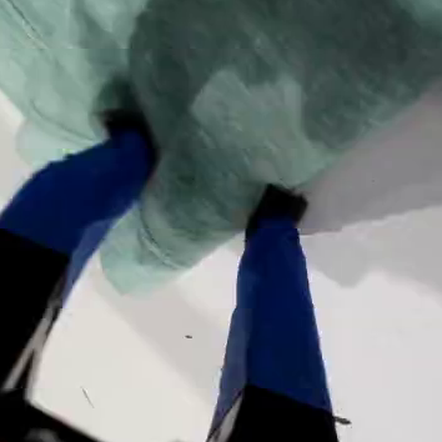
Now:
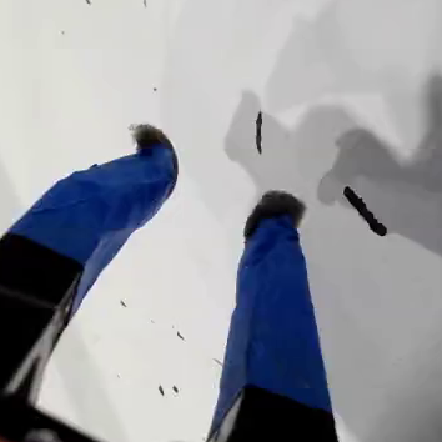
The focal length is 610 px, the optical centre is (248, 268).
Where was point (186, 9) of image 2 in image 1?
out of view
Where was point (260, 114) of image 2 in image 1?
out of view
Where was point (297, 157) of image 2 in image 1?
out of view
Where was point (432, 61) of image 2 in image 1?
out of view
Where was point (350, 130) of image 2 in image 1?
out of view
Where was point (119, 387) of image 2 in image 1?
out of view
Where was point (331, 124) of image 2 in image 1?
out of view
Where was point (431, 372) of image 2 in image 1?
out of view
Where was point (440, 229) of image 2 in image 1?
out of view
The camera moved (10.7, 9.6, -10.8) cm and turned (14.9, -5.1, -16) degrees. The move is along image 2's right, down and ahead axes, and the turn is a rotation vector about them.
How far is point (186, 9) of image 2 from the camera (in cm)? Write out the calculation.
In image 1: out of view, so can't triangulate
Depth: about 17.6 cm
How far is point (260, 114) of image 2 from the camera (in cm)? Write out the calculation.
In image 1: out of view, so can't triangulate
Depth: about 16.7 cm
